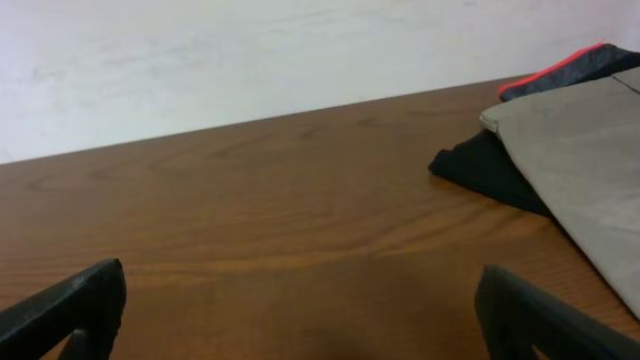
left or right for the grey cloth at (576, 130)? Right
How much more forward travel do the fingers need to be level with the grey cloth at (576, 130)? 11.3 inches
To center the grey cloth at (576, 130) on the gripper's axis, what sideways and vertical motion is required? Right: 11.5 inches / down: 2.2 inches
